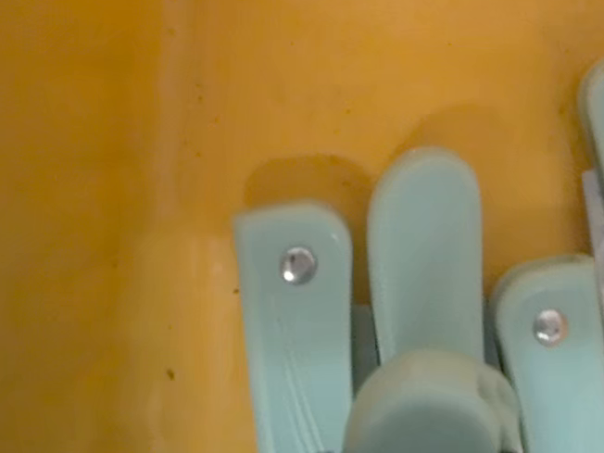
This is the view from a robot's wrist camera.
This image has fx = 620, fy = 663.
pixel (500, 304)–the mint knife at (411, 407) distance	40 millimetres
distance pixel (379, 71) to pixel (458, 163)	23 millimetres
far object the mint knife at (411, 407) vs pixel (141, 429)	pixel (141, 429)
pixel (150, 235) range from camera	123 millimetres
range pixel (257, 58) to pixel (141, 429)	68 millimetres
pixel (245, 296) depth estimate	120 millimetres
